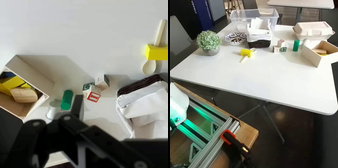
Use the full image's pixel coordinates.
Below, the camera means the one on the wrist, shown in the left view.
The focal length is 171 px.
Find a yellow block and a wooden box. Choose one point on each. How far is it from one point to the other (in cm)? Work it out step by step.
Yellow block: at (159, 52), depth ≈ 41.8 cm
Wooden box: at (31, 77), depth ≈ 46.2 cm
Difference across the image ≈ 33.6 cm
Depth difference = 46.2 - 41.8 = 4.4 cm
Distance = √(difference across the image² + depth difference²) = √(33.6² + 4.4²) = 33.9 cm
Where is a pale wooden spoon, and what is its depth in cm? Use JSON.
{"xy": [159, 32], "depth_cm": 41.3}
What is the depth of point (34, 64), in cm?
47.5
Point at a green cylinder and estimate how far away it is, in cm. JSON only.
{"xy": [66, 99], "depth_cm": 50.1}
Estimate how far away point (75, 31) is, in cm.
42.0
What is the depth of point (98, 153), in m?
0.081
